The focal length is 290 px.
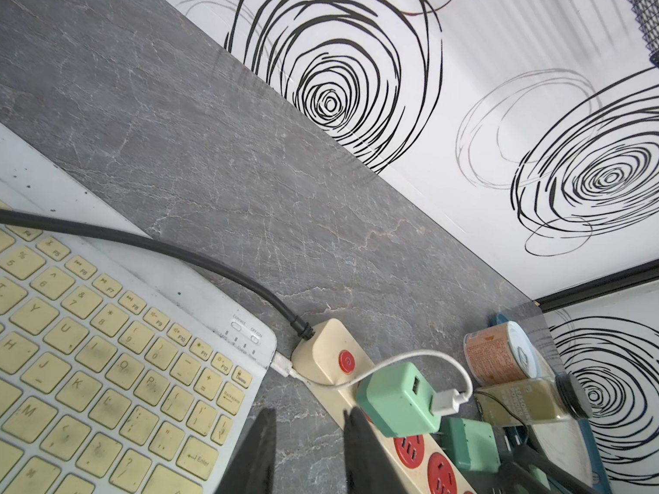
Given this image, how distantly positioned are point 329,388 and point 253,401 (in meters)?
0.056

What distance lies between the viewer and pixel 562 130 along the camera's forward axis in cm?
48.6

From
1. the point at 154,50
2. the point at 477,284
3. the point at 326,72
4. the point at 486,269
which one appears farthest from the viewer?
the point at 486,269

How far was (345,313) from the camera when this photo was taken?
298mm

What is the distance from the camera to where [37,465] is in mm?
120

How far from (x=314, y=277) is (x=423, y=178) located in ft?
1.162

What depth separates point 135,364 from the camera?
15.9 cm

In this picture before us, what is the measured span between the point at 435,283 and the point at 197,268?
35.9 cm

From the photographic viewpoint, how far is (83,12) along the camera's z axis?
244 millimetres

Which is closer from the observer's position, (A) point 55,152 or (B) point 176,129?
(A) point 55,152

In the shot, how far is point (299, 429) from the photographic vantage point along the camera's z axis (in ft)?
0.696

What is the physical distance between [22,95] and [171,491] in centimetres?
25.0

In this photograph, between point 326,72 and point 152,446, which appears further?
point 326,72

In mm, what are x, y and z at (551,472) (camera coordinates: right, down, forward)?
(211, 201, 288)

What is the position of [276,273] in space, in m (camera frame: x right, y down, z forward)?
(-0.049, 0.023, 0.262)

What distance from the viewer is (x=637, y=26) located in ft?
1.270

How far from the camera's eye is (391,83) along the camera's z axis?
441 mm

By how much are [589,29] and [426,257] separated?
1.093 ft

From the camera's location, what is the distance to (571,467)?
442 mm

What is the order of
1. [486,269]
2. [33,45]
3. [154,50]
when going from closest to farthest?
[33,45], [154,50], [486,269]

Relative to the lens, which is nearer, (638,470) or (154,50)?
(154,50)

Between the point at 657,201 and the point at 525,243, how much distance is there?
0.209 metres

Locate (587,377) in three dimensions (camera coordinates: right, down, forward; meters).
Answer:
(0.592, 0.283, 0.704)
